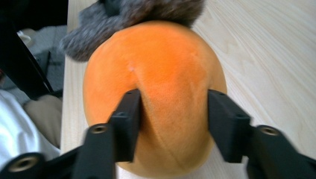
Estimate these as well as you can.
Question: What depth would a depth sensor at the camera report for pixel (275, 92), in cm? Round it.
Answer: Looks like 19 cm.

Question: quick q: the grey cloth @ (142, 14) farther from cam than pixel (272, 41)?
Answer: nope

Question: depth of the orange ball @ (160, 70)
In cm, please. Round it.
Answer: Depth: 9 cm.

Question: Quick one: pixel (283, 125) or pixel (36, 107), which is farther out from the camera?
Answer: Probably pixel (36, 107).

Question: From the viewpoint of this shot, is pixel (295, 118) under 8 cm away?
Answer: nope

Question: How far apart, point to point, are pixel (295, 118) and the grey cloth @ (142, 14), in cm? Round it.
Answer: About 19 cm, straight-line.

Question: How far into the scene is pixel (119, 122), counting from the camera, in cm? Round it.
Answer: Estimated at 7 cm.

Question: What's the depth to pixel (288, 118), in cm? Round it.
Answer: Maybe 17 cm.

